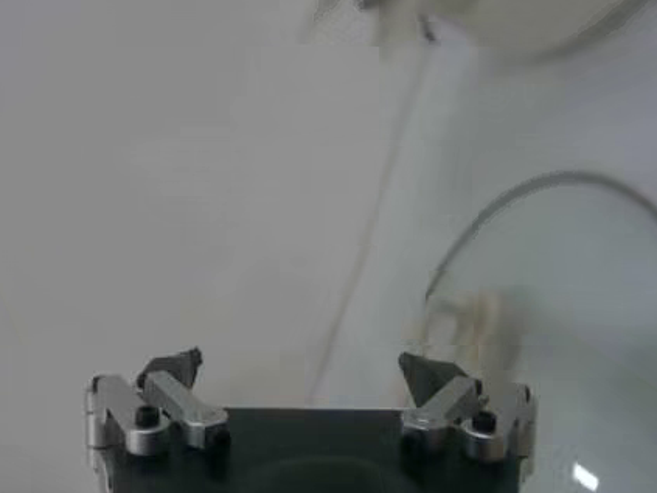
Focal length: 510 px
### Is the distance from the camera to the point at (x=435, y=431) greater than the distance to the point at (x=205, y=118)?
No.

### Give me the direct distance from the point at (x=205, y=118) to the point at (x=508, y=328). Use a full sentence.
The segment joining the point at (x=205, y=118) and the point at (x=508, y=328) has a length of 47.5 cm.

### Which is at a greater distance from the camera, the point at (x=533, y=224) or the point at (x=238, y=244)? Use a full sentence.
Depth comparison of the point at (x=533, y=224) and the point at (x=238, y=244): the farther is the point at (x=238, y=244).

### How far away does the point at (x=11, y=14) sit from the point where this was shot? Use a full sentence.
In camera coordinates, the point at (x=11, y=14) has a depth of 61.5 cm.

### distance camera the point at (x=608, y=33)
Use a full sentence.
The camera sees the point at (x=608, y=33) at a depth of 35.5 cm.

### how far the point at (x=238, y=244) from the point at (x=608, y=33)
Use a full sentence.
In the real scene, the point at (x=238, y=244) and the point at (x=608, y=33) are separated by 48.1 cm, point to point.

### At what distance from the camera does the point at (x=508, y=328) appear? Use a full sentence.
Along the camera's viewing axis, the point at (x=508, y=328) is 36.9 cm out.

